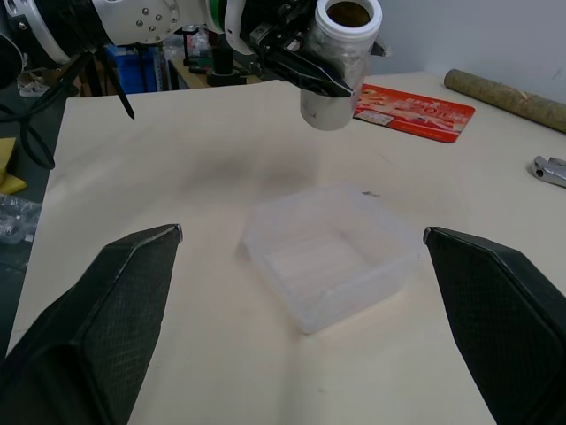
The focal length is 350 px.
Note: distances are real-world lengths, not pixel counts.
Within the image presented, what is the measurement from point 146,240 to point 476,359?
0.076 m

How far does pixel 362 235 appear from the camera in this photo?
0.329 metres

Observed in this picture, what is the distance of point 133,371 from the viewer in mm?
67

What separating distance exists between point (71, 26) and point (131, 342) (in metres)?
0.302

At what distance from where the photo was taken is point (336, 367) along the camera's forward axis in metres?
0.221

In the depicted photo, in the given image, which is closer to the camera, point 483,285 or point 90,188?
point 483,285

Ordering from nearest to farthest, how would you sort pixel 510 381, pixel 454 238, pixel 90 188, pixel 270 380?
pixel 510 381 < pixel 454 238 < pixel 270 380 < pixel 90 188

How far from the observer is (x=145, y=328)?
75mm

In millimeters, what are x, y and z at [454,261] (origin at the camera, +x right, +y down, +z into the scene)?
(43, 13, 86)

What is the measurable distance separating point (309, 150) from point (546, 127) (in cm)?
45.2

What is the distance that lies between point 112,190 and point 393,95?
22.51 inches

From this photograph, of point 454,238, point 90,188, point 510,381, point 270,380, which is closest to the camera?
point 510,381

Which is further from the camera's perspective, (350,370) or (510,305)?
(350,370)

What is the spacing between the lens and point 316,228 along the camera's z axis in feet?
1.094

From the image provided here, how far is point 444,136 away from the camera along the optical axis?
1.773ft

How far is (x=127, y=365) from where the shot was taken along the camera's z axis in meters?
0.065

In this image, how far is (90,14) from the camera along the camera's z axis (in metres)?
0.273

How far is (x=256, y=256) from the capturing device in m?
0.298

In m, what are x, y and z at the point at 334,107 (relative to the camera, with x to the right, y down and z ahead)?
(0.047, -0.087, 0.293)

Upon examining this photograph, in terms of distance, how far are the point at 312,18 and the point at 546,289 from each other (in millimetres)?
244

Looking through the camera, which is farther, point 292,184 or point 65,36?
point 292,184

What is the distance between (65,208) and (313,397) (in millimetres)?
292

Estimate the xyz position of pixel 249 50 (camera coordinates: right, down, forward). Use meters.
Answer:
(-0.024, -0.130, 0.284)
